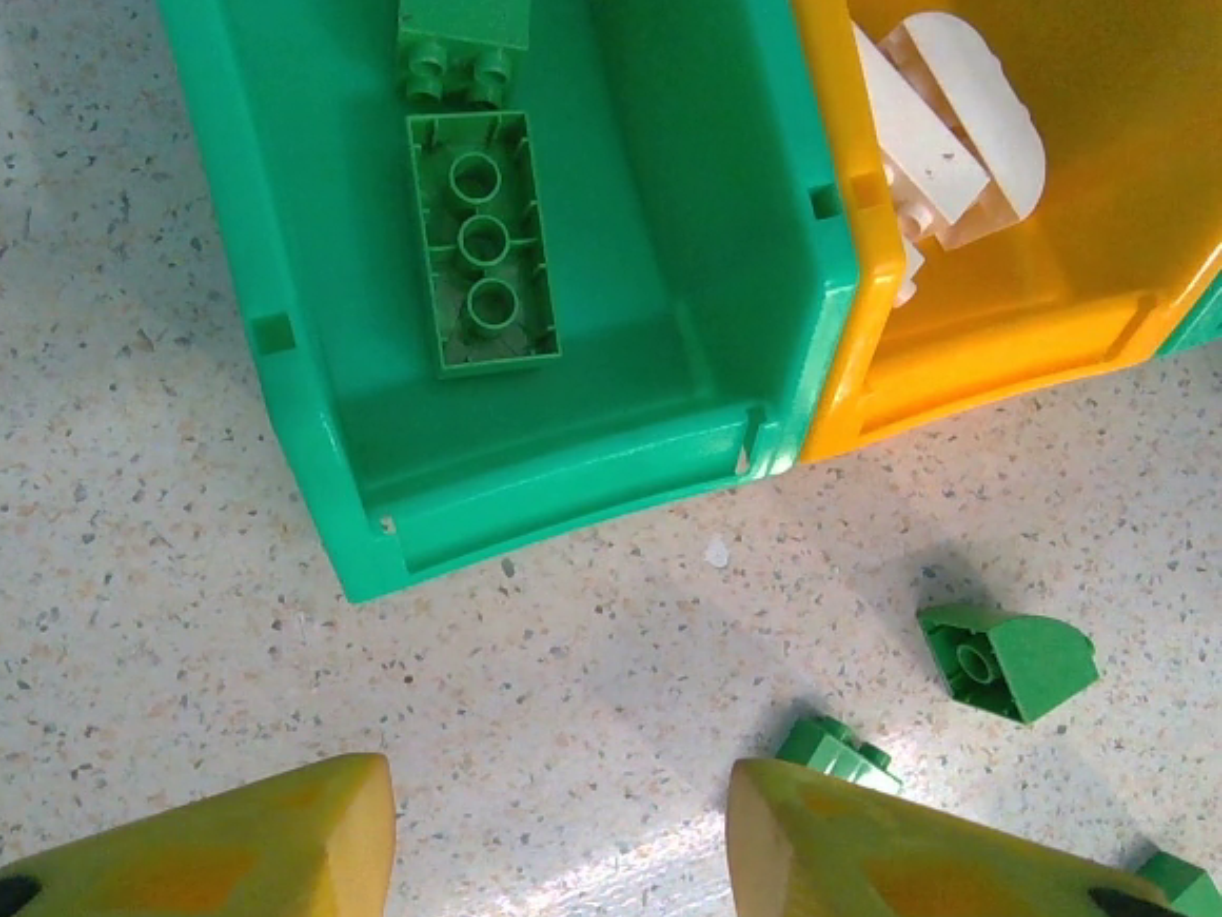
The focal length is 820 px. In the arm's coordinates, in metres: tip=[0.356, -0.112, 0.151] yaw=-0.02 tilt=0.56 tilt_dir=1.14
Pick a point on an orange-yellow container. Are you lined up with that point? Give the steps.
Orange-yellow container: at (1022, 355)
Spot straight below the gripper: (440, 640)
Error right in the picture ≈ 0.151 m
Error up in the picture ≈ 0.079 m
Picture right, in the arm's axes = (cos(yaw), sin(yaw)) = (cos(-0.02), sin(-0.02)) = (1.000, -0.020)
Picture up, in the arm's axes = (-sin(yaw), cos(yaw)) = (0.020, 1.000)
Move = error right × picture right + error up × picture up = 0.151 × (1.000, -0.020) + 0.079 × (0.020, 1.000) = (0.153, 0.076) m
New position = tip + move = (0.356, -0.112) + (0.153, 0.076) = (0.509, -0.036) m
Length of the move = √(0.153² + 0.076²) = 0.171 m
Lined up (within 0.02 m)? 0.171 ≥ 0.02, so no
